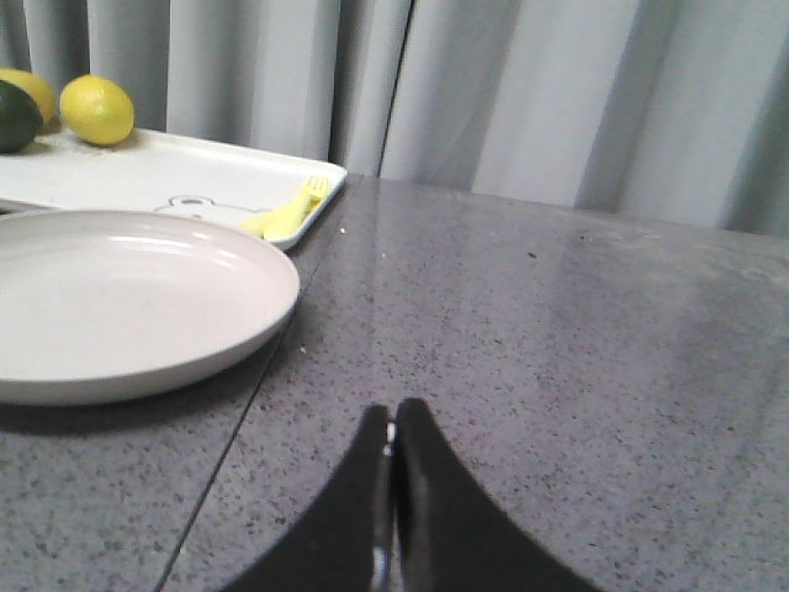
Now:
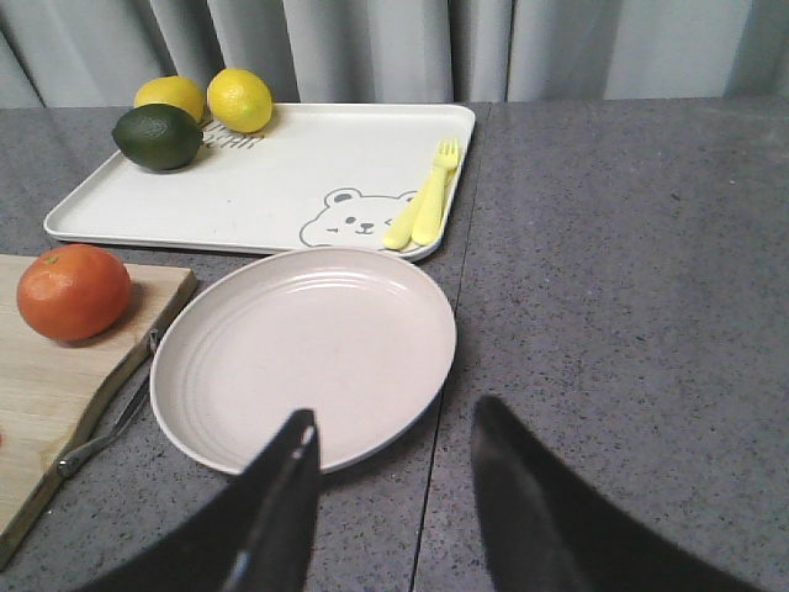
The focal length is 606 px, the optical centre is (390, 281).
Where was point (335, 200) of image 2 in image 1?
[182, 202]
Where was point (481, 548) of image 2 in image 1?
[291, 506]
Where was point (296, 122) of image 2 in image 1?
[155, 148]
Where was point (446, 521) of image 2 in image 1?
[249, 476]
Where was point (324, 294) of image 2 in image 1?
[145, 263]
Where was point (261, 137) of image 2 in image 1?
[112, 151]
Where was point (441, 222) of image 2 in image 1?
[299, 228]
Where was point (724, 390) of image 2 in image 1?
[584, 388]
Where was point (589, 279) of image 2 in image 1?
[449, 294]
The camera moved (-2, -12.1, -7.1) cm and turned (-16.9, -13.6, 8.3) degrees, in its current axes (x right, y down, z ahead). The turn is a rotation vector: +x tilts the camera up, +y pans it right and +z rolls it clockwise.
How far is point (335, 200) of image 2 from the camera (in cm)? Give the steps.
Same point in image 1: (182, 202)
Lens distortion: small
Corrected for the turn = (182, 202) rotated by (16.9, 13.6, -8.3) degrees = (302, 39)
Parallax in y = 39 - 200 = -161 px
Pixels from centre = 39 - 281 = -242 px
Depth = (focal length * move down - pixels from centre * move ahead) / parallax = (606 * (-12.1) - (-242) * (-7.1)) / (-161) = (-7332.6 - 1718.2) / (-161) = -9050.8 / (-161) = 56.2 cm
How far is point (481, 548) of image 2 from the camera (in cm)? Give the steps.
Same point in image 1: (291, 506)
Lens distortion: small
Corrected for the turn = (291, 506) rotated by (16.9, 13.6, -8.3) degrees = (457, 318)
Parallax in y = 318 - 548 = -230 px
Pixels from centre = 318 - 281 = 37 px
Depth = (focal length * move down - pixels from centre * move ahead) / parallax = (606 * (-12.1) - 37 * (-7.1)) / (-230) = (-7332.6 - (-262.7)) / (-230) = -7069.9 / (-230) = 30.7 cm
